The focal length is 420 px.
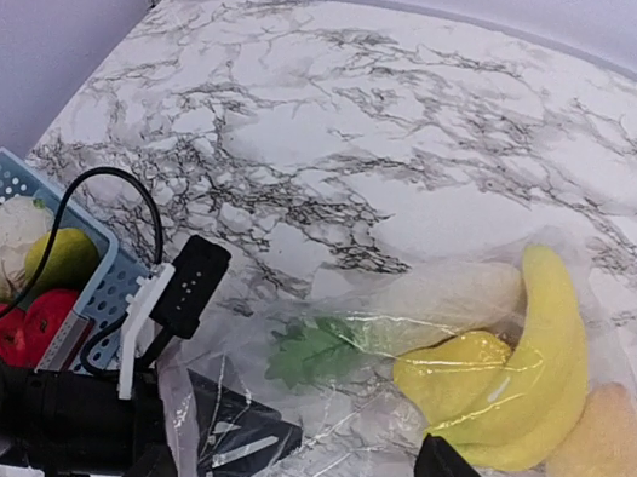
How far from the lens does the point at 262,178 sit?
1.271ft

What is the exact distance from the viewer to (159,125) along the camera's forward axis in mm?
453

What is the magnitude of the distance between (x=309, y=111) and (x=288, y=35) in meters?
0.142

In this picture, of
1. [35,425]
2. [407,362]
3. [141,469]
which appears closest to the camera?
[141,469]

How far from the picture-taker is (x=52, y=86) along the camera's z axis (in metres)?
0.568

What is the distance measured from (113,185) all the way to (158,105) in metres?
0.118

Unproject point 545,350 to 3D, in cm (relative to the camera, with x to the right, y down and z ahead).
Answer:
(12.2, 5.8, 19.6)

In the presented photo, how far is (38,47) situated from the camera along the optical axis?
51.5cm

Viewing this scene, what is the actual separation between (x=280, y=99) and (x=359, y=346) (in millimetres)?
271

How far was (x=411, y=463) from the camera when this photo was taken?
258 millimetres

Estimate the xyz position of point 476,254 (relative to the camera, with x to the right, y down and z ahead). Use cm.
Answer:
(12.5, 1.2, 31.5)

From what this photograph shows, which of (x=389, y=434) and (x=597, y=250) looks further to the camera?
(x=597, y=250)

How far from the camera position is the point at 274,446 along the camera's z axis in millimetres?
217

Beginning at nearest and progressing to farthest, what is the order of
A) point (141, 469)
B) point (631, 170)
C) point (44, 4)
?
point (141, 469) < point (631, 170) < point (44, 4)

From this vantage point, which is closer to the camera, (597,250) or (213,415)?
(213,415)

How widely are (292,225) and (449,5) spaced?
1.150 feet

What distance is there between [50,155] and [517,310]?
1.884 feet

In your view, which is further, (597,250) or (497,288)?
(597,250)

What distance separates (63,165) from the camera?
467 mm

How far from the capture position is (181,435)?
0.588 feet

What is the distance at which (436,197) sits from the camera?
0.344 metres

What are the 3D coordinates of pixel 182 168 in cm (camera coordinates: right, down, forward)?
(-14.1, -7.3, 41.5)

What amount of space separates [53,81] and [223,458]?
661 mm
